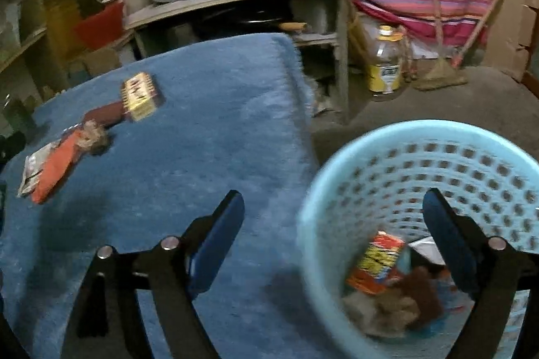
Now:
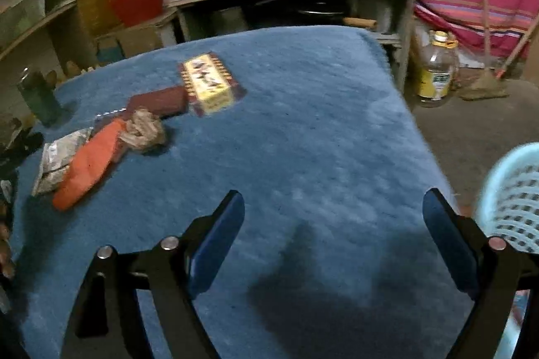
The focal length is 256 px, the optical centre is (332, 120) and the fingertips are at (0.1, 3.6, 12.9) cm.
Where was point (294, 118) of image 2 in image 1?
[190, 117]
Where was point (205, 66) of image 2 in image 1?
[139, 82]
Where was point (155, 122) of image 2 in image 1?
[98, 129]
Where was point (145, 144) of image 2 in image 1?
[91, 145]
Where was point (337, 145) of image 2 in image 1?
[211, 135]
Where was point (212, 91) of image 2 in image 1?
[139, 102]
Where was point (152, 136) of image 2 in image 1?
[96, 139]
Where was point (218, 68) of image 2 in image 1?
[147, 83]
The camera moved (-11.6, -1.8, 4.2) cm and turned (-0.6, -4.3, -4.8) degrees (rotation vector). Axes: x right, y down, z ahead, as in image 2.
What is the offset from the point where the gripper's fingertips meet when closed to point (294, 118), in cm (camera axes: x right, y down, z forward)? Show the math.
Match in image 1: (190, 117)
Lens distortion: too large to triangulate
Estimated depth ≈ 24.9 cm
Right of the camera = (x - centre x) * depth / focal length = (294 - 332) * 24.9 / 256 = -3.7 cm
Down from the camera = (y - centre y) * depth / focal length = (118 - 120) * 24.9 / 256 = -0.2 cm
From the fingertips = (right, down, depth) - fingertips = (-3.7, -0.2, 24.9) - (0.1, 3.6, 12.9) = (-3.8, -3.8, 12.0) cm
Would the fingertips close on that exact spot? no
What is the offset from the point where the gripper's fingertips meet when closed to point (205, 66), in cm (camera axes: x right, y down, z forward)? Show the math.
Match in image 1: (139, 82)
Lens distortion: too large to triangulate
Estimated depth ≈ 30.7 cm
Right of the camera ≈ -16.9 cm
Down from the camera ≈ -7.3 cm
From the fingertips = (right, down, depth) - fingertips = (-16.9, -7.3, 30.7) - (0.1, 3.6, 12.9) = (-17.0, -10.9, 17.8) cm
Would the fingertips close on that exact spot? no
